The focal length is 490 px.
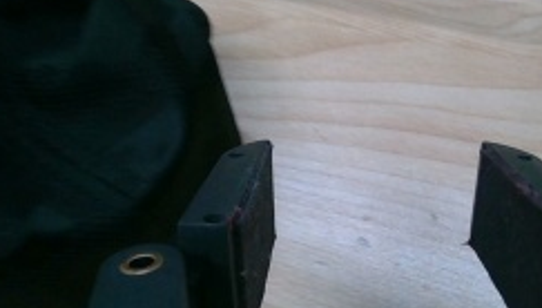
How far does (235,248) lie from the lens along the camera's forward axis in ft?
0.244

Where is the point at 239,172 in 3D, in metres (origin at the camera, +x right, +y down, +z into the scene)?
(-0.005, 0.003, 0.090)

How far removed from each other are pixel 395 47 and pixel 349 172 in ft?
0.192

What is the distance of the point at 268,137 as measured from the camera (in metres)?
0.170

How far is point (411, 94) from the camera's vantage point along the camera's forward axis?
16.7 centimetres

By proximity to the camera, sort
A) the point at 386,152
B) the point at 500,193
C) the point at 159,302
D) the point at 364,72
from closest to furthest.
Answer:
the point at 159,302 < the point at 500,193 < the point at 386,152 < the point at 364,72

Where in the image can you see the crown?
[10, 97]

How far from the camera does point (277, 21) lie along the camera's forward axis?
204 mm

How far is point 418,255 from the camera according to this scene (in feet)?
0.437

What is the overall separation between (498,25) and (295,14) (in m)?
0.082

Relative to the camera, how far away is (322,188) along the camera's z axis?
15.3 cm

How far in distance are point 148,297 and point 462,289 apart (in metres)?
0.093

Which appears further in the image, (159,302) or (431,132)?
(431,132)

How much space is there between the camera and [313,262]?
140 mm

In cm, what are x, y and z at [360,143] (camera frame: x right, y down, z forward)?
(3.0, -0.3, 15.9)

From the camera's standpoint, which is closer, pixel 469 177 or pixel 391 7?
pixel 469 177

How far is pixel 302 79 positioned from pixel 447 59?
54 mm

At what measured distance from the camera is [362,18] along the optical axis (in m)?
0.194
